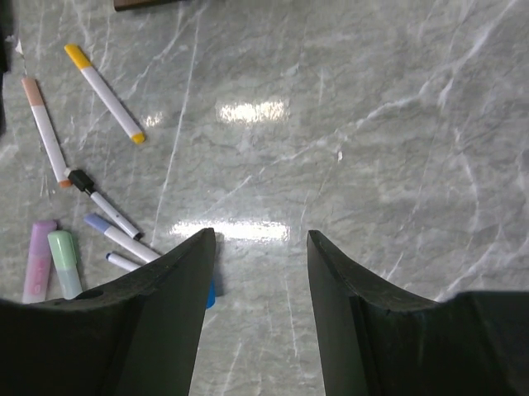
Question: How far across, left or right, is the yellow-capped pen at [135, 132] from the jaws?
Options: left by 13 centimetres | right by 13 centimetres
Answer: left by 13 centimetres

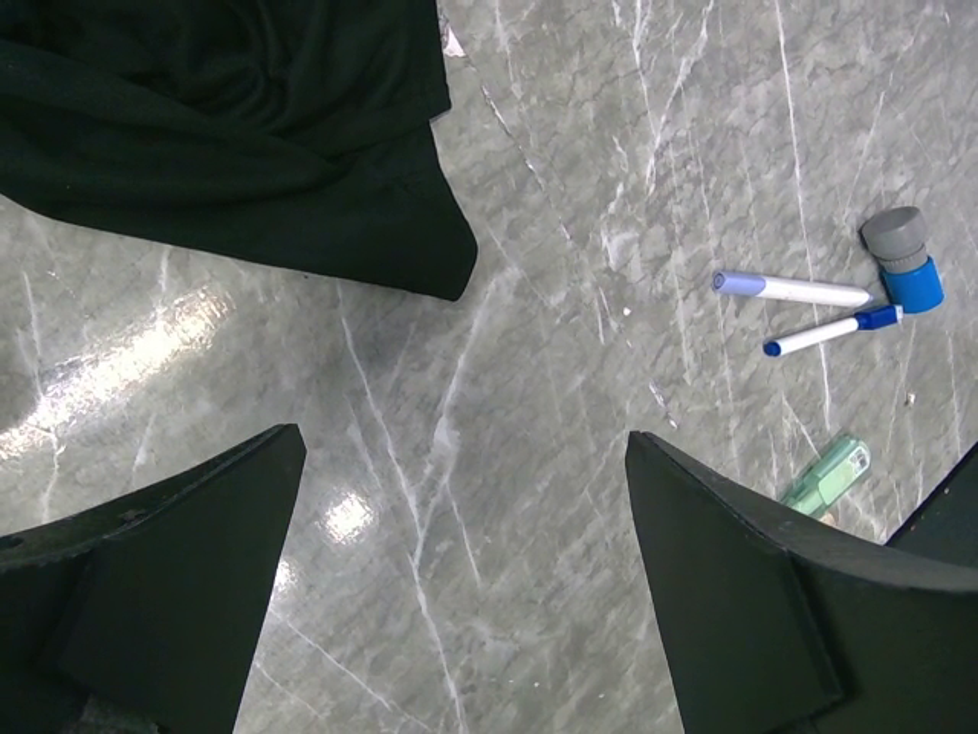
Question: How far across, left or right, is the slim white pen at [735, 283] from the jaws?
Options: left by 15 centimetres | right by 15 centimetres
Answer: right by 15 centimetres

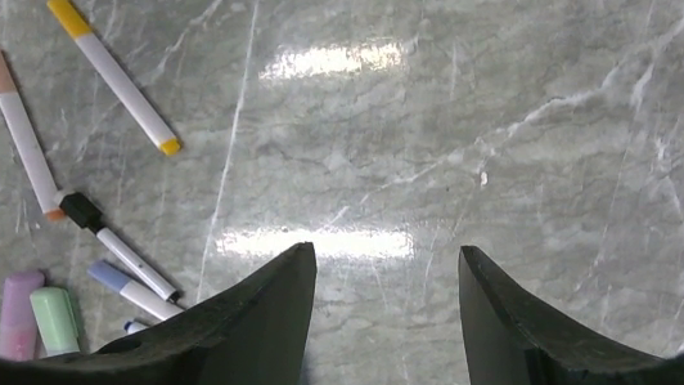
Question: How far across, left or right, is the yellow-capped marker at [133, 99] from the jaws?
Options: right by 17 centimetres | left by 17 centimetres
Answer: left by 17 centimetres

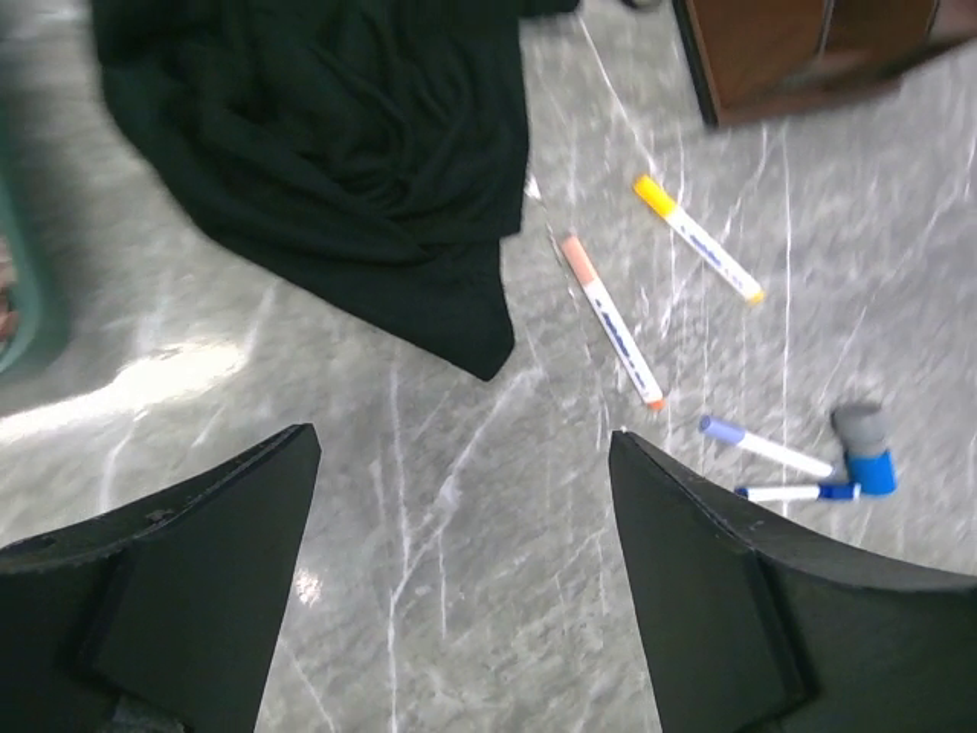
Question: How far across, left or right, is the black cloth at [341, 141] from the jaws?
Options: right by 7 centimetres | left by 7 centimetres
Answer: left by 7 centimetres

